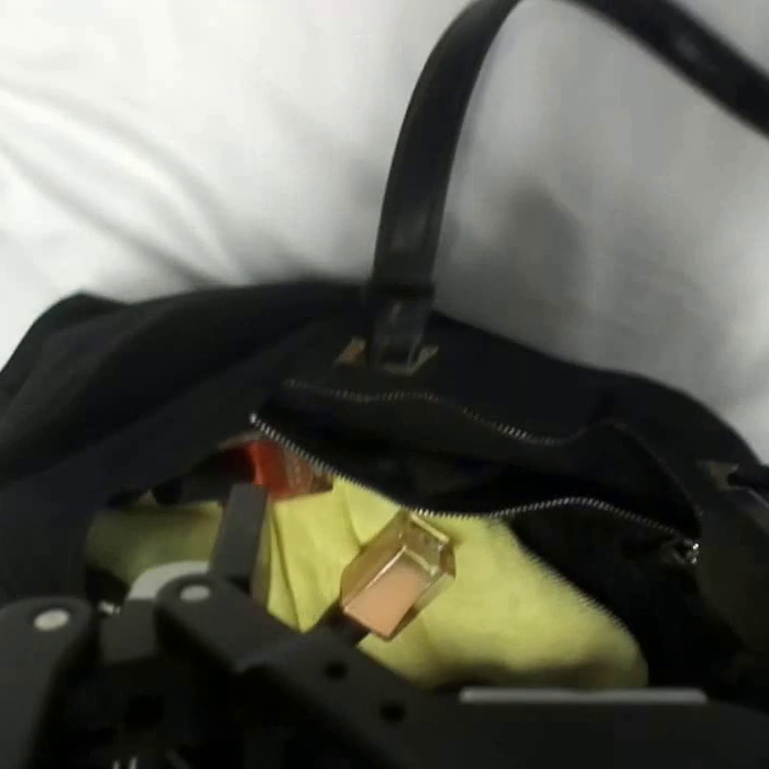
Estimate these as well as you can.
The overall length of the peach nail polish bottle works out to 4.9cm.
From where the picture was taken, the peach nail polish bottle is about 32.2cm away.
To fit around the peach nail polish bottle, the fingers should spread 3.5cm.
